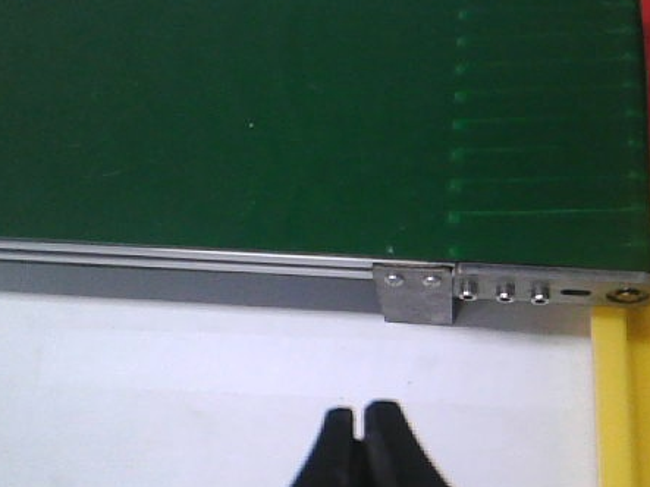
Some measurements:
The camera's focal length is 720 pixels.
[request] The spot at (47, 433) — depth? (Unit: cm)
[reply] 35.9 cm
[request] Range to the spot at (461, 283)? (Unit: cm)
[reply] 29.2 cm
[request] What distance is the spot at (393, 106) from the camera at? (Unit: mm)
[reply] 323 mm
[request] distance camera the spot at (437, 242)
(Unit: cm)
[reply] 29.3 cm
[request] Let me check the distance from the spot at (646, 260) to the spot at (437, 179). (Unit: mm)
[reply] 89 mm
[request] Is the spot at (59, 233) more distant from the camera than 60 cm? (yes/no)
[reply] No
